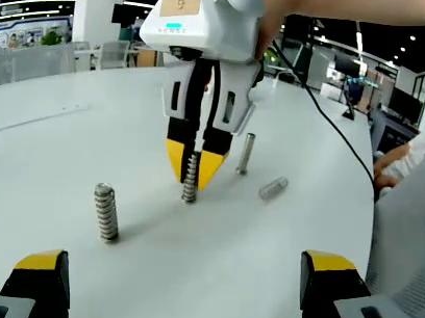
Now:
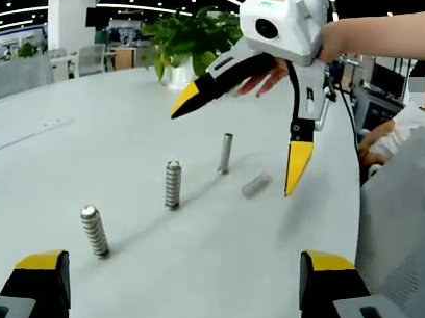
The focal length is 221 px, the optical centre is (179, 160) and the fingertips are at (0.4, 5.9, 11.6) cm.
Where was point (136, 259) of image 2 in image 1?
[146, 247]
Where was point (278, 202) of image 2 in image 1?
[293, 207]
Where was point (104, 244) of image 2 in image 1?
[114, 228]
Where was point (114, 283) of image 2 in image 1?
[119, 269]
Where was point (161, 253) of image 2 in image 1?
[173, 244]
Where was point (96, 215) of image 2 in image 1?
[110, 194]
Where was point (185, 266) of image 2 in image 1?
[196, 260]
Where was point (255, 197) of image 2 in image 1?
[270, 200]
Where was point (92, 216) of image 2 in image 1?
[106, 194]
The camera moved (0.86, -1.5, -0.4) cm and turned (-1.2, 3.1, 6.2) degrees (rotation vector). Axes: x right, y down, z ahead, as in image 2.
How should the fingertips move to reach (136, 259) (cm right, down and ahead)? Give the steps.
Match in image 1: (146, 247)
Lens distortion: too large to triangulate
Depth by eye ≈ 18.6 cm
Right of the camera ≈ -3.9 cm
Down from the camera ≈ 9.2 cm
From the fingertips = (right, down, depth) − fingertips = (-3.9, 9.2, 18.6) − (0.4, 5.9, 11.6) = (-4.3, 3.3, 7.0) cm
Would the fingertips close on that exact spot? no
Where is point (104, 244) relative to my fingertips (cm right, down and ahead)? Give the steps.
Match in image 1: (114, 228)
Lens distortion: too large to triangulate
Depth by eye ≈ 17.9 cm
Right of the camera ≈ -6.7 cm
Down from the camera ≈ 7.6 cm
From the fingertips = (right, down, depth) − fingertips = (-6.7, 7.6, 17.9) − (0.4, 5.9, 11.6) = (-7.1, 1.7, 6.3) cm
Would the fingertips close on that exact spot? no
